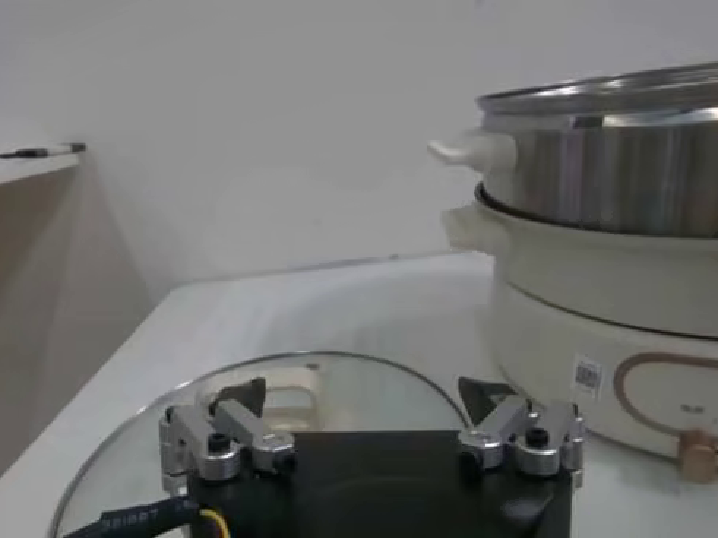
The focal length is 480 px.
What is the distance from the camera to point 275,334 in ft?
1.722

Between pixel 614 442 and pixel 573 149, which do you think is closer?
pixel 573 149

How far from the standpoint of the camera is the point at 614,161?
254 mm

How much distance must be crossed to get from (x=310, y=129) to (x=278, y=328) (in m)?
0.277

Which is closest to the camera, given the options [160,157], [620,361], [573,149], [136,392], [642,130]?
[642,130]

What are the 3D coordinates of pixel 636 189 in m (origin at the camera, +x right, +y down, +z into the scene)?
(0.143, -0.041, 0.252)

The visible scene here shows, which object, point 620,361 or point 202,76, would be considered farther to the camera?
point 202,76

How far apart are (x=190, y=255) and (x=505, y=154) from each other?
1.717 ft

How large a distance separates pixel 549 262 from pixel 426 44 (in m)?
0.413

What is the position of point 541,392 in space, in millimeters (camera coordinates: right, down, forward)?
(129, 87, 343)

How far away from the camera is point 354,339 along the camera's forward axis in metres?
0.495

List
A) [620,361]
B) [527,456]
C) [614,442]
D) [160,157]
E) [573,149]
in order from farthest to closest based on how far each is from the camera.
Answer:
[160,157] → [614,442] → [620,361] → [573,149] → [527,456]

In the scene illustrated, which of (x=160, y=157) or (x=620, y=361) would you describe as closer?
(x=620, y=361)

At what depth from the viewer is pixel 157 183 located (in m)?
0.666

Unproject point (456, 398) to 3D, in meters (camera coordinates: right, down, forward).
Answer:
(0.078, 0.104, 0.388)

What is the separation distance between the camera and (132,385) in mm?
457

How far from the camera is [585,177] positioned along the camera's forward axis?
27.0 centimetres

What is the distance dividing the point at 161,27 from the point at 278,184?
0.807ft

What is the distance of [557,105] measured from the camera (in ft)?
0.884

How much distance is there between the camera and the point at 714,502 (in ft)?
0.894

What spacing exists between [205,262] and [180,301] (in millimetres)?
81

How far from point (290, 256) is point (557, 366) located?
454mm

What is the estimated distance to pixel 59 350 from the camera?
2.452 feet
